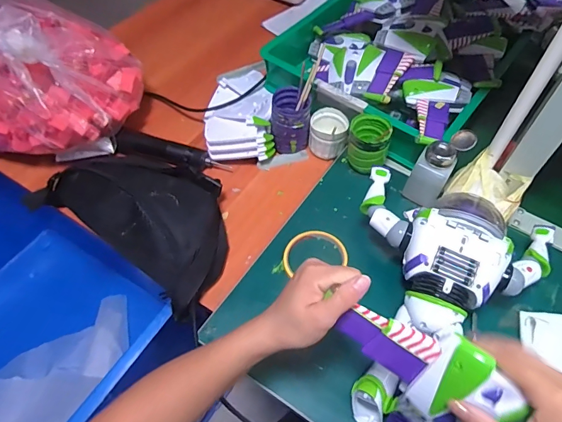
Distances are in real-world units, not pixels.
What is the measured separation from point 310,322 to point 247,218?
0.311 metres

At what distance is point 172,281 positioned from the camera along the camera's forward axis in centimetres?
52.1

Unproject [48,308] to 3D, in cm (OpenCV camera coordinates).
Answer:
(-59.4, 24.9, 104.2)

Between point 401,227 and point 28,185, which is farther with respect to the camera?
point 28,185

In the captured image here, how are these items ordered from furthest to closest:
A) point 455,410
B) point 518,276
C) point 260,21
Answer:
point 260,21 > point 518,276 > point 455,410

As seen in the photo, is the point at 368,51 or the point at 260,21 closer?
the point at 368,51

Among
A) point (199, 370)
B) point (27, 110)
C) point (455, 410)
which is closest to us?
point (455, 410)

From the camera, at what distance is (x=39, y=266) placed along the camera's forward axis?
3.317 ft

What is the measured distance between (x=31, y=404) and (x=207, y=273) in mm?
555

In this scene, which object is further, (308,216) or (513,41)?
(513,41)

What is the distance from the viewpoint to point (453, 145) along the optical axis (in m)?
0.537

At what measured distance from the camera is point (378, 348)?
1.104 feet

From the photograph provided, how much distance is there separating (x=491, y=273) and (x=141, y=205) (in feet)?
1.454

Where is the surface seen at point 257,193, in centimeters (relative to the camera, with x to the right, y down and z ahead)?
(-3.7, -2.9, 64.3)

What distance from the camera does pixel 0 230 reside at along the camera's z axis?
933mm

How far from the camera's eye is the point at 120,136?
25.82 inches

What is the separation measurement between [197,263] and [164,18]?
61.1 centimetres

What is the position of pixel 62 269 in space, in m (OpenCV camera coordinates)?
(-0.562, 0.152, 1.050)

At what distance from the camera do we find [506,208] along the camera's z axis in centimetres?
50.1

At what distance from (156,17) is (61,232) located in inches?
22.69

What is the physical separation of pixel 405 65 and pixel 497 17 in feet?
0.773

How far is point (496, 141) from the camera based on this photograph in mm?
517

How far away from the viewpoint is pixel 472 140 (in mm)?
531
